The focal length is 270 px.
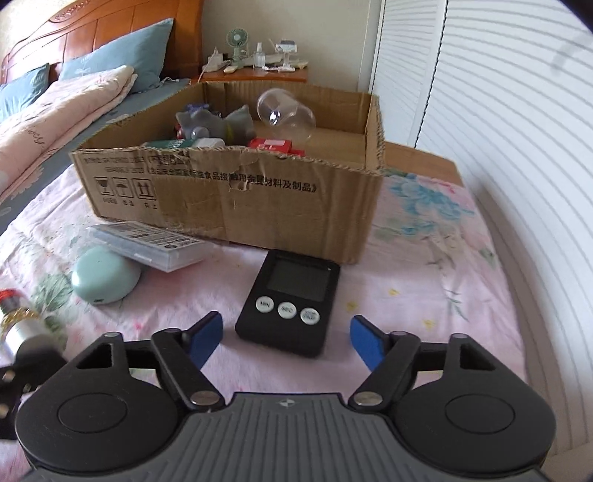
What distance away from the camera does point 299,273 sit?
0.601 feet

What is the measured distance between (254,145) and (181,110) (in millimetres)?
172

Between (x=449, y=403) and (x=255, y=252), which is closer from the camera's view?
(x=449, y=403)

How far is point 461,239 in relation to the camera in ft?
0.722

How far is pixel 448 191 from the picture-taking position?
0.279m

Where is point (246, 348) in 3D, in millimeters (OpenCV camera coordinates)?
(-23, 54, 154)

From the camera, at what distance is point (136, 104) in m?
0.787

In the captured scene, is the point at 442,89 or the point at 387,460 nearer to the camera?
the point at 387,460

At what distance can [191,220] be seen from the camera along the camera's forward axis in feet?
0.647

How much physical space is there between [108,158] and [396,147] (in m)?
0.353

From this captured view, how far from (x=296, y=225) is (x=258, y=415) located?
5.40 inches

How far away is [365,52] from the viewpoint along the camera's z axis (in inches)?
42.28

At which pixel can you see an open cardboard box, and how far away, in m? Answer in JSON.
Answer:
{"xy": [230, 185], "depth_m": 0.167}

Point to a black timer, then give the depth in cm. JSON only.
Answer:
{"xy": [291, 300], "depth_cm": 16.8}

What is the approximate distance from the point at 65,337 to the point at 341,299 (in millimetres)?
200

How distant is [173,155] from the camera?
0.521 ft

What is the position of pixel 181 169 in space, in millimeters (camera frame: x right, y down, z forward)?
(-68, -56, 165)

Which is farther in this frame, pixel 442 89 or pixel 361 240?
pixel 442 89

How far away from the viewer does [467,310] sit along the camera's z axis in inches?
6.58
